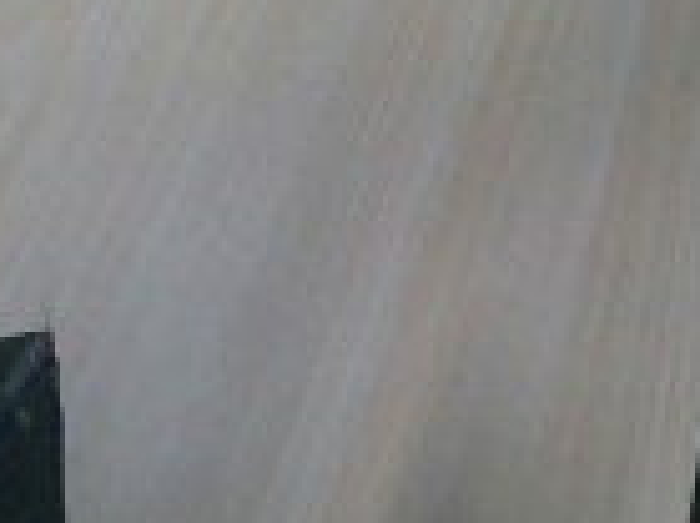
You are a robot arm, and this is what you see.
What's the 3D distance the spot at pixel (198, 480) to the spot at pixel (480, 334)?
about 0.058 meters
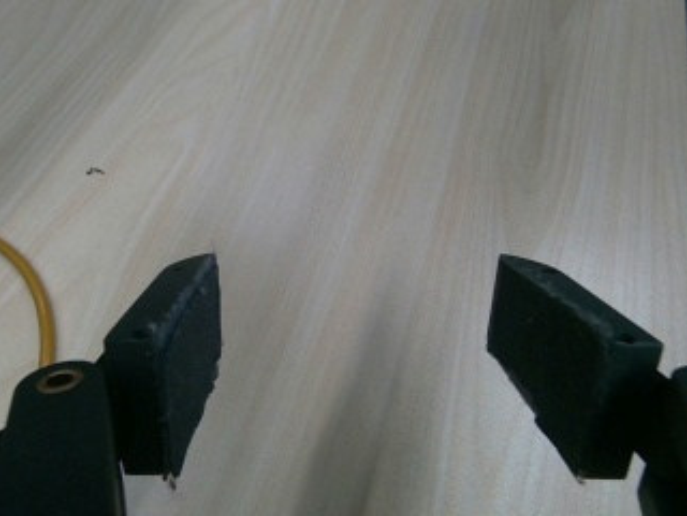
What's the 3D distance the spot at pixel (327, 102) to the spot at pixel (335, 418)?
about 0.156 meters
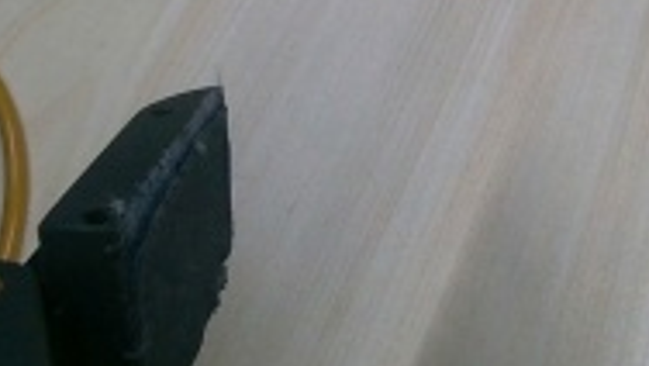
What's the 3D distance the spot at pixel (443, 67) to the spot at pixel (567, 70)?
about 0.032 meters
